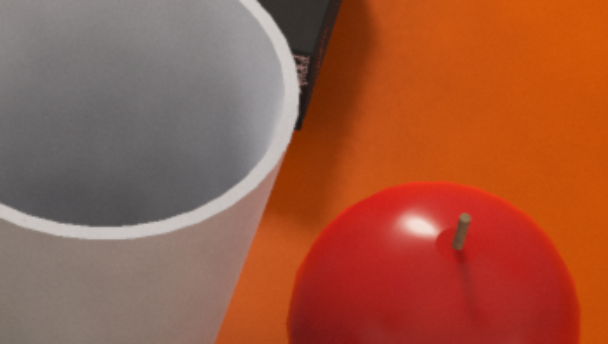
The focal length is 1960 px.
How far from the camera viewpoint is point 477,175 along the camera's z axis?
0.536 m

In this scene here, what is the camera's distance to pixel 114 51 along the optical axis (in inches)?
17.56

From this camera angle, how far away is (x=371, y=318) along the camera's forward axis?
0.433 metres

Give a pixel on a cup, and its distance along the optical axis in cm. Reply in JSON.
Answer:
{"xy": [93, 138], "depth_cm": 46.5}

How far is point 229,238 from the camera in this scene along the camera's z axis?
400 millimetres

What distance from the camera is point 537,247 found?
44.7 centimetres

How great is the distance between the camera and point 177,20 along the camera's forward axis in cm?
43.6

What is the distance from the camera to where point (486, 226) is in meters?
0.444

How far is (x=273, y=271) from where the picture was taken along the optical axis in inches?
19.96
